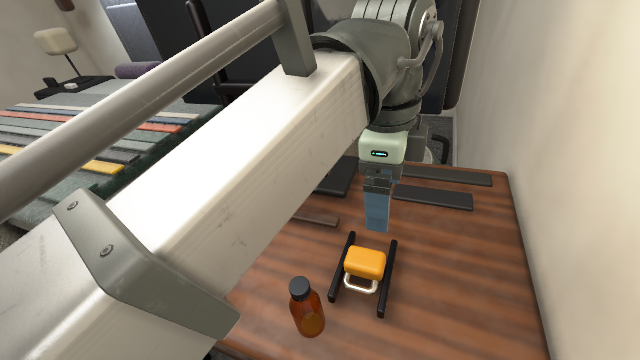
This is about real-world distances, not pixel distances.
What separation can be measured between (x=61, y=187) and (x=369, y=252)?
1223mm

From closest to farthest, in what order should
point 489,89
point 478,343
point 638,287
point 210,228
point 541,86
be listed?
1. point 210,228
2. point 638,287
3. point 478,343
4. point 541,86
5. point 489,89

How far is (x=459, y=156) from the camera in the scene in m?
1.734

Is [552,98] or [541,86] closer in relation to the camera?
[552,98]

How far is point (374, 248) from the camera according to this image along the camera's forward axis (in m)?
0.584

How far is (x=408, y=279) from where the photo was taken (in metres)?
0.519

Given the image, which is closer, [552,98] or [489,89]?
[552,98]

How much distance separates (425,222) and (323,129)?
0.533 metres

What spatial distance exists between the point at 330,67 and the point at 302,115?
4.6cm

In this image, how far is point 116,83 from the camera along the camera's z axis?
2486 millimetres

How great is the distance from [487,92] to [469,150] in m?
0.335

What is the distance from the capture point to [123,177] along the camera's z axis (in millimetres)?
1106

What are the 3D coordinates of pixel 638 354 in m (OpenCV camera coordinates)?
(0.315, 0.172, 0.261)

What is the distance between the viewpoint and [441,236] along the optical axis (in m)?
0.586

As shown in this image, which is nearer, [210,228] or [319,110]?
[210,228]

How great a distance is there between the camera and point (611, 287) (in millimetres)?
307

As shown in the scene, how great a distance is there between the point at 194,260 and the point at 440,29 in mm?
256

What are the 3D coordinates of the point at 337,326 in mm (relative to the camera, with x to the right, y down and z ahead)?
(31, 259, 468)

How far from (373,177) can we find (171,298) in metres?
0.231

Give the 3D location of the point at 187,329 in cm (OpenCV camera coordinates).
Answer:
(-6.0, 6.8, 12.1)

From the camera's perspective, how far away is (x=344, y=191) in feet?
2.314

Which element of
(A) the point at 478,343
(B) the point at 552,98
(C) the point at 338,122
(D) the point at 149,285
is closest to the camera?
(D) the point at 149,285

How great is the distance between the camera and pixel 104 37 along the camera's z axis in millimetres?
3343
